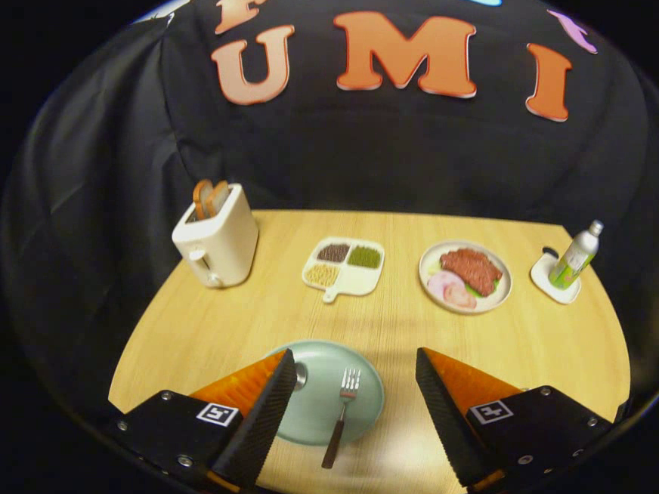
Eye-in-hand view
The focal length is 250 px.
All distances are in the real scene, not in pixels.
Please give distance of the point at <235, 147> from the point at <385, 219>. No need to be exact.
23 in.

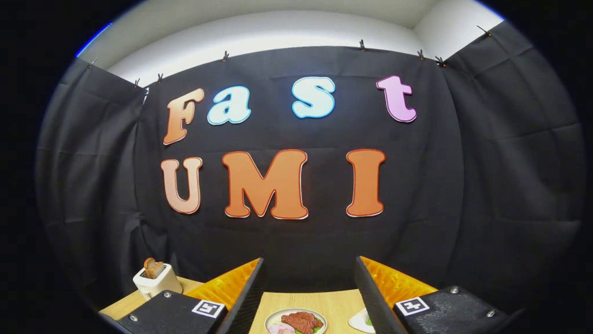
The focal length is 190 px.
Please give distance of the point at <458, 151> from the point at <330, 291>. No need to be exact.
39 in.

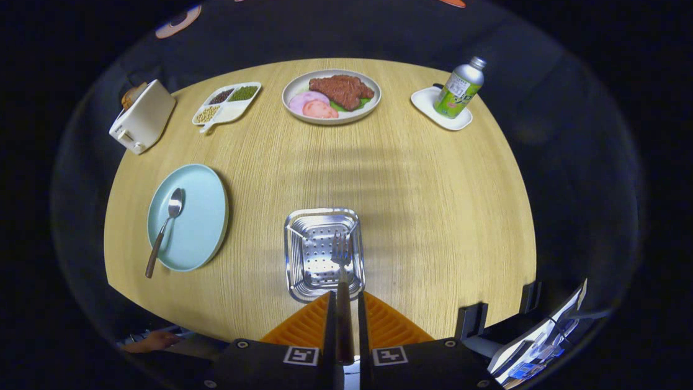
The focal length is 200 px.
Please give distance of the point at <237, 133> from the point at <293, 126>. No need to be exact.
5 in.

